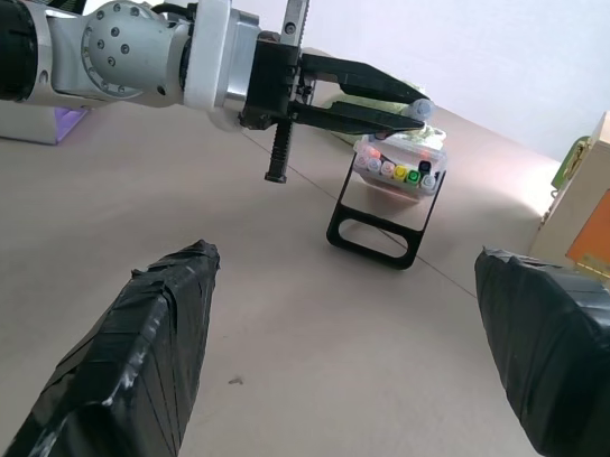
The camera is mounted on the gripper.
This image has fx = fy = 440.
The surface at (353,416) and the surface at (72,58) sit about 27 centimetres from each other.
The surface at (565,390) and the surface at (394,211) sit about 36 centimetres from each other.
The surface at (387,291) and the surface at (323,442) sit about 15 centimetres from each other.
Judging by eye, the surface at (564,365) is 7 centimetres from the camera.
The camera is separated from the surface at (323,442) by 25 centimetres.
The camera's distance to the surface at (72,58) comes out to 25 centimetres.
